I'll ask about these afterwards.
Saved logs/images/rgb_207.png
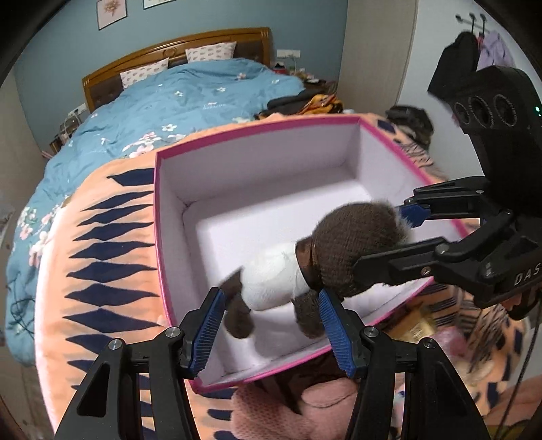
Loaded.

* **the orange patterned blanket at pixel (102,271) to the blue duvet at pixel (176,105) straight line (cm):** 87
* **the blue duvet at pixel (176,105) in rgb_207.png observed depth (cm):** 75
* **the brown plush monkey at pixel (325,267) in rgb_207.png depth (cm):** 11
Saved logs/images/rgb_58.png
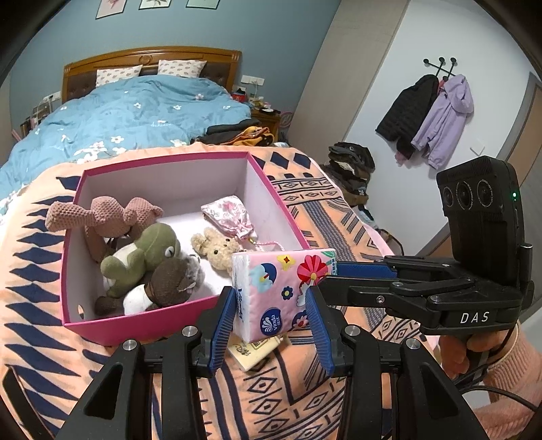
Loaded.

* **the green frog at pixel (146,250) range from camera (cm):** 23
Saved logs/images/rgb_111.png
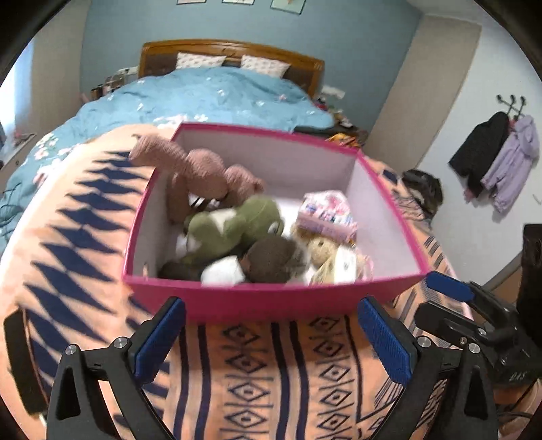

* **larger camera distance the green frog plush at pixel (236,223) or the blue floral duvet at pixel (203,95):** blue floral duvet
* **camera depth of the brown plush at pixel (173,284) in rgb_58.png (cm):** 21
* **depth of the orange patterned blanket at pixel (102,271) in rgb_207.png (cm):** 23
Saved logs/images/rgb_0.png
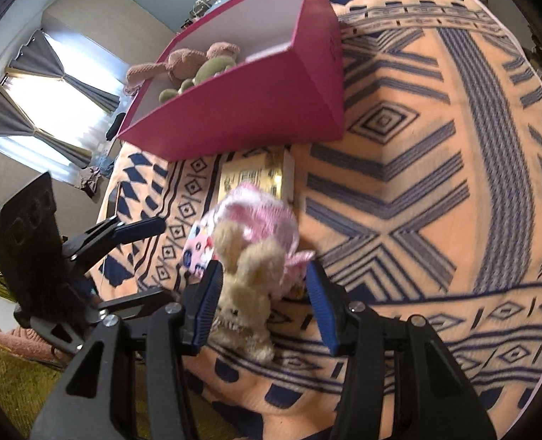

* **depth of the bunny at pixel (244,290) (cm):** 13
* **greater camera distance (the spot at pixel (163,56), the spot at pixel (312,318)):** spot at pixel (163,56)
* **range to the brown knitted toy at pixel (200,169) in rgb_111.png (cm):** 22
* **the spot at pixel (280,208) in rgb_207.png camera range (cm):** 29
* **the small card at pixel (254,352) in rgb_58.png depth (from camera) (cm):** 23
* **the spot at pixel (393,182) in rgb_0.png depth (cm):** 15
